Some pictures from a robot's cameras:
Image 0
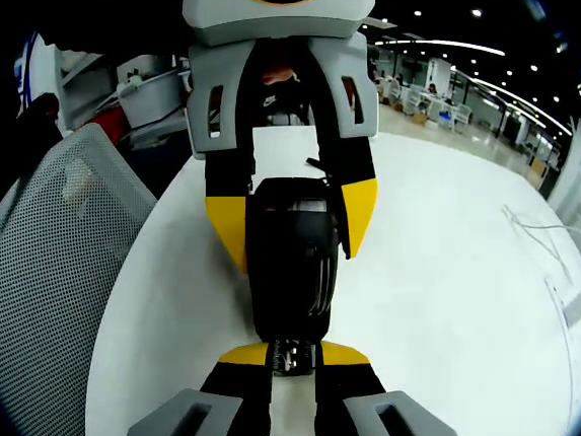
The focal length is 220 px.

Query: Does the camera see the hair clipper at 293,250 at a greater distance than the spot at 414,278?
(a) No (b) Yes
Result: (a)
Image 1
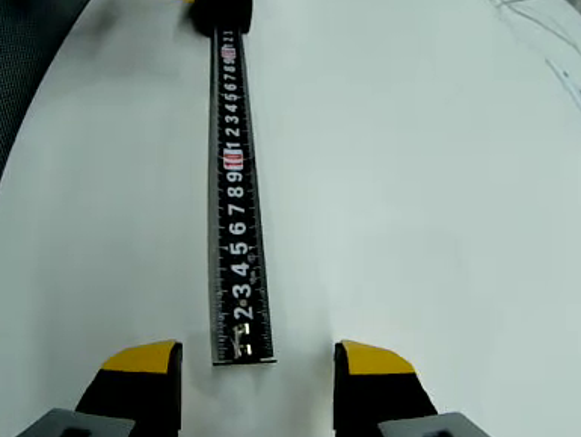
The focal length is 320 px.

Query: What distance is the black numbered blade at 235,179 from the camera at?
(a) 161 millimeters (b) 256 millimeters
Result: (a)
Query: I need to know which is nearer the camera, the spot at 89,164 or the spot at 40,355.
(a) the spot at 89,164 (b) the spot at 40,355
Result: (b)
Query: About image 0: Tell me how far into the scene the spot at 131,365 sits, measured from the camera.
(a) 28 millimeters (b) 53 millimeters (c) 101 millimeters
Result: (c)
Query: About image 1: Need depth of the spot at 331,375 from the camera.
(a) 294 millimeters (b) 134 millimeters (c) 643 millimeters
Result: (b)
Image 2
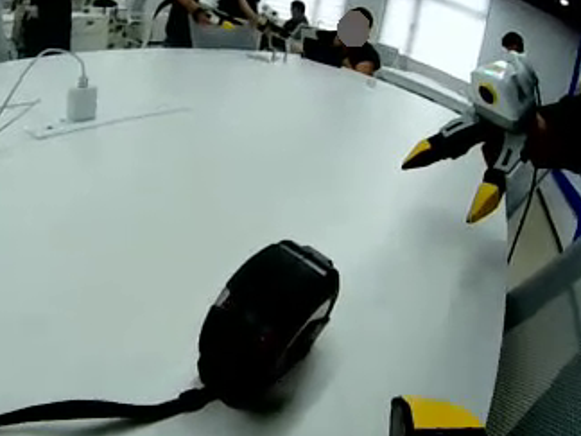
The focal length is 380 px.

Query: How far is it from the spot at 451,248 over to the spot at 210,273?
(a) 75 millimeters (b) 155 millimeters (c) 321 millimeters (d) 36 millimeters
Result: (c)
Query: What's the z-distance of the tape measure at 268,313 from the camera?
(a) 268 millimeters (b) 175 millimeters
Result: (b)
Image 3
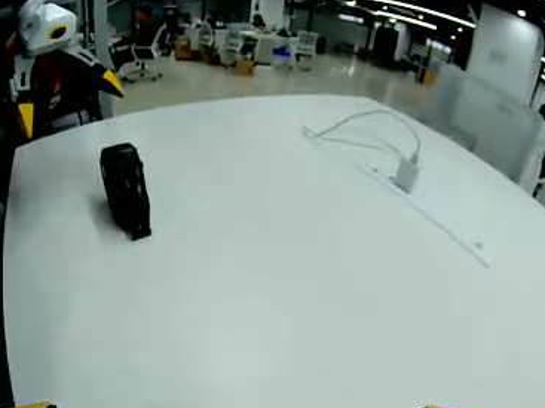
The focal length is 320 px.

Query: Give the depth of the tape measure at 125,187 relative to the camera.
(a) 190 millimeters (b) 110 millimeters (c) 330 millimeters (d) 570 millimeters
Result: (c)
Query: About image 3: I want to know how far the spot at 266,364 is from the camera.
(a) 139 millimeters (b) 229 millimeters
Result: (b)
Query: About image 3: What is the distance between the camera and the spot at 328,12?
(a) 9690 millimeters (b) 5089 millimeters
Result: (b)
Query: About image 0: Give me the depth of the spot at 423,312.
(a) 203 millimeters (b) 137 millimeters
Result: (b)
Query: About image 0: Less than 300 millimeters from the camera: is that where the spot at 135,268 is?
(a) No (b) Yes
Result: (b)
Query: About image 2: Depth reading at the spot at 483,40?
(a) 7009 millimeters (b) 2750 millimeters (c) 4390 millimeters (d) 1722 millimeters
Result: (c)
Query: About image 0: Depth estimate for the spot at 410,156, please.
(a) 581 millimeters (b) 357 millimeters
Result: (b)
